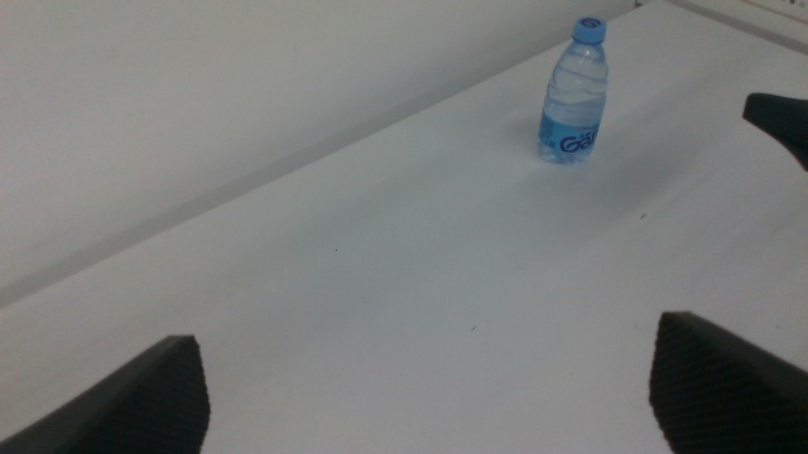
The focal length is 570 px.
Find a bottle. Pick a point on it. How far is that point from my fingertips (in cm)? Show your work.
Where the fingertips would meet: pixel (428, 367), depth ≈ 11.9 cm
Bottle: pixel (576, 87), depth ≈ 59.4 cm
Ahead = object depth - fingertip depth = 59.4 - 11.9 = 47.5 cm
Right of the fingertips ≈ 16.8 cm
Down from the fingertips ≈ -17.6 cm
Straight-line distance = √(ahead² + right² + down²) = √(47.5² + 16.8² + (-17.6)²) = 53.4 cm
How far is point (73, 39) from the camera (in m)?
0.489
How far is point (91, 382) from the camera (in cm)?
48.2
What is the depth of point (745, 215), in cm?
57.6
